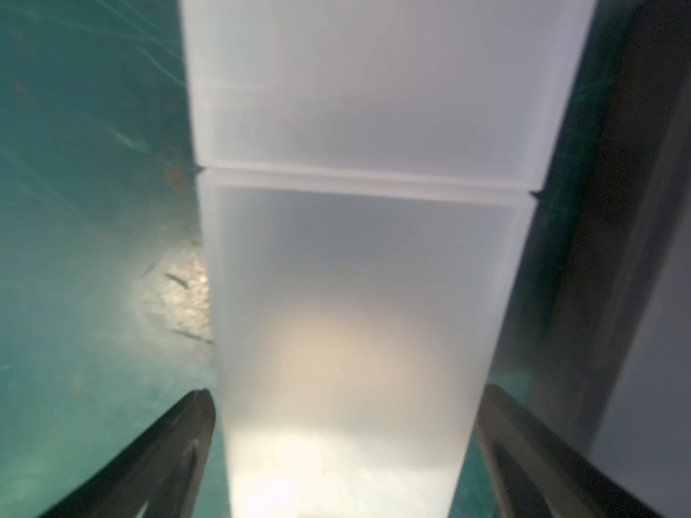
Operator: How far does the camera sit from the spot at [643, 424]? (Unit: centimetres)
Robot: 9.5 cm
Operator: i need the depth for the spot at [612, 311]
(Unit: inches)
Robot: 3.2 in
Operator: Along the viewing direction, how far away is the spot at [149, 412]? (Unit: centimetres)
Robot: 11.2 cm
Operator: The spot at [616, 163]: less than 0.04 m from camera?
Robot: no
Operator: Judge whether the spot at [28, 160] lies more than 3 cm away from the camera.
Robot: yes
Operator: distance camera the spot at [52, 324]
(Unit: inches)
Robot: 3.8 in
